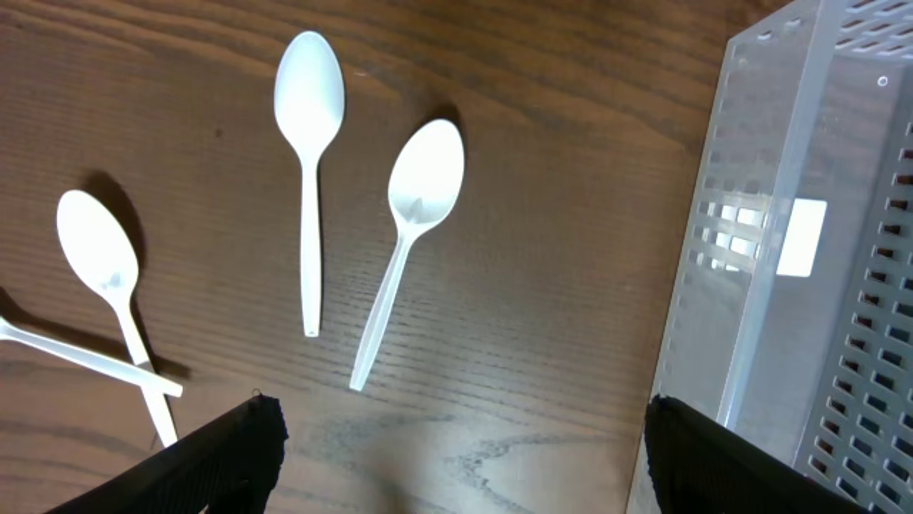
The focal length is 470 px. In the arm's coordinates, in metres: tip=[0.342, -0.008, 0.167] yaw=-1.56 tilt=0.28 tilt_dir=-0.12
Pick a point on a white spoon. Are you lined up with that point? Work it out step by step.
White spoon: at (90, 233)
Going straight down, the gripper lands at: (447, 260)
Gap right in the image ≈ -0.196 m
Gap up in the image ≈ 0.016 m
Image right, in the arm's axes = (cos(yaw), sin(yaw)) = (cos(-1.56), sin(-1.56)) = (0.011, -1.000)
Image up, in the arm's axes = (-sin(yaw), cos(yaw)) = (1.000, 0.011)
Move = gap right × image right + gap up × image up = -0.196 × (0.011, -1.000) + 0.016 × (1.000, 0.011) = (0.014, 0.196) m
New position = tip + move = (0.342, -0.008) + (0.014, 0.196) = (0.356, 0.188) m
Distance to move = √(0.014² + 0.196²) = 0.196 m
Lined up (within 0.02 m)? 0.196 ≥ 0.02, so no
